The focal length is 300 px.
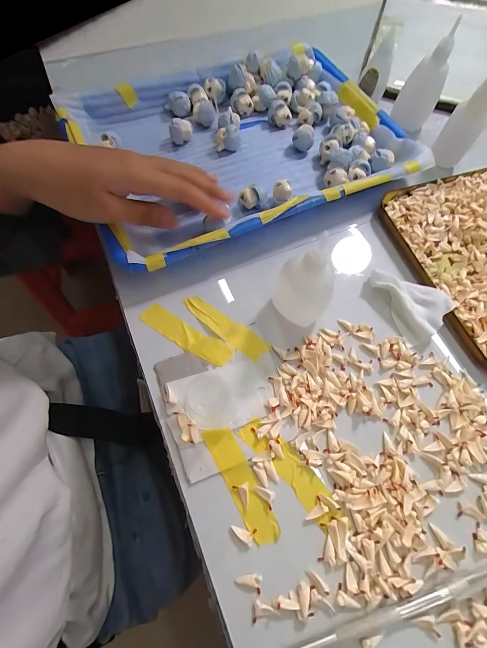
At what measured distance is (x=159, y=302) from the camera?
0.27m

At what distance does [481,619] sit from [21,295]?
895mm

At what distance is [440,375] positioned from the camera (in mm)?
243

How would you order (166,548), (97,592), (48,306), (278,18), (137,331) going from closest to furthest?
(137,331), (97,592), (166,548), (278,18), (48,306)

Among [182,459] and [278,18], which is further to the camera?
[278,18]

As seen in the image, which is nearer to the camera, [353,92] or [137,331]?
[137,331]

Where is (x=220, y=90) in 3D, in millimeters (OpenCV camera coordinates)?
(-28, -285, 369)

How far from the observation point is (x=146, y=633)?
77.6 cm

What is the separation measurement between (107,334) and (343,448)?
378 mm

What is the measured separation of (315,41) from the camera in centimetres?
56.1

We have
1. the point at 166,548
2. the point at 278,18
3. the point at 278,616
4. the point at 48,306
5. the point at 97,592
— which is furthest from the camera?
the point at 48,306

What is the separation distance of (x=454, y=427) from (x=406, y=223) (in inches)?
7.40

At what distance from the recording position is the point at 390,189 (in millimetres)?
310

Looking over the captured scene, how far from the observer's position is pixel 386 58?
1.149ft

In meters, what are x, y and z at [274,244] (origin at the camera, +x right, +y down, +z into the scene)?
(0.030, -0.077, 0.293)

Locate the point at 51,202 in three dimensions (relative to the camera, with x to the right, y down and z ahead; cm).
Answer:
(-14.3, -9.1, 22.6)

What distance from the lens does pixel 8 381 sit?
0.30 meters

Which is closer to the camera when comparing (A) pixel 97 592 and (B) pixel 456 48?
(A) pixel 97 592

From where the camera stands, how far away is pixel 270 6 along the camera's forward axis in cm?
42.6

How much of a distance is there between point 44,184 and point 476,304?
1.179 feet

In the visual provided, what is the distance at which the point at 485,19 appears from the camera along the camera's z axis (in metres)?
0.46

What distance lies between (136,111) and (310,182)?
22.3 centimetres

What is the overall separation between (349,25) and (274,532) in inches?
33.15
